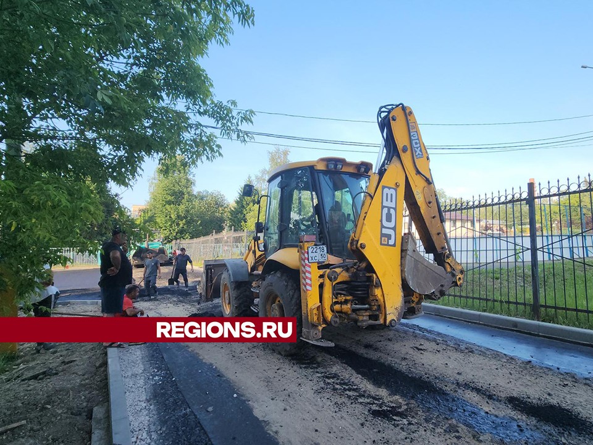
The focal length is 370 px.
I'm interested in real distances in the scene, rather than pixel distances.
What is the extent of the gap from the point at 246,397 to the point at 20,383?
3.09 meters

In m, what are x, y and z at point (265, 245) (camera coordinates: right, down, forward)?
(-0.56, 0.42, 6.63)

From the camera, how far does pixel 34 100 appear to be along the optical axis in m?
3.33

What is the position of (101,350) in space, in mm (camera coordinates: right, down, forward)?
(-3055, 1999, 5781)

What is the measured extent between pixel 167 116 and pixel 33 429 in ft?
13.3

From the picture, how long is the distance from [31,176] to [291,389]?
3.20m

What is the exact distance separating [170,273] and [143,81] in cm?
1691

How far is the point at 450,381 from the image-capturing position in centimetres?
414

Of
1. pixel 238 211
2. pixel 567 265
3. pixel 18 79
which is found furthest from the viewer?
pixel 238 211

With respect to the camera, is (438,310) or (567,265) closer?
(438,310)

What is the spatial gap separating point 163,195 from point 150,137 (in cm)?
3736

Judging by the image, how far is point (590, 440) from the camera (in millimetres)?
2932

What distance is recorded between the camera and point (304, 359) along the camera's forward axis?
5070 mm

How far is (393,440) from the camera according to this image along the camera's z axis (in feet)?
9.86

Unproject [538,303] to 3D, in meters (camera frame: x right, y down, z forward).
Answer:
(4.28, 1.43, 6.54)

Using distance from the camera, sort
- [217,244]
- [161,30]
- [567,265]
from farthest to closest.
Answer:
1. [217,244]
2. [567,265]
3. [161,30]

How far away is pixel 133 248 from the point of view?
368 cm

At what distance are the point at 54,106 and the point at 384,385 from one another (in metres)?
4.36

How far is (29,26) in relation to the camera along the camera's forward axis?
2.71 metres

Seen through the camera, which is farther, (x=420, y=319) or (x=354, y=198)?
(x=420, y=319)

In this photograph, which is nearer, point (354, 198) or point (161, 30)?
point (161, 30)

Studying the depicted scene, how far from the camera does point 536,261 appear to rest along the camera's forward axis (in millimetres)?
6746

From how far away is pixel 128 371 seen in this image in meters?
4.83
